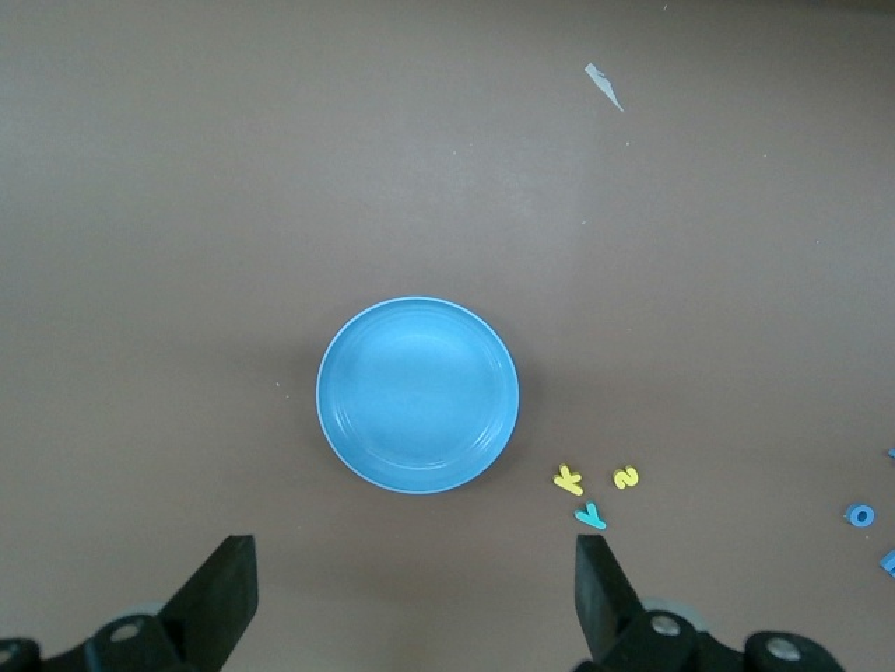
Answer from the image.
**Compute the distance along the gripper's forward axis from the finger tips to the blue plate near [418, 396].
[1] 39 centimeters
[2] 10 centimeters
[3] 20 centimeters
[4] 5 centimeters**
[1] 39 centimeters

**Are the gripper and the blue plate near [418, 396] aligned to within 2.5 centimeters?
[1] Yes
[2] No**
[2] No

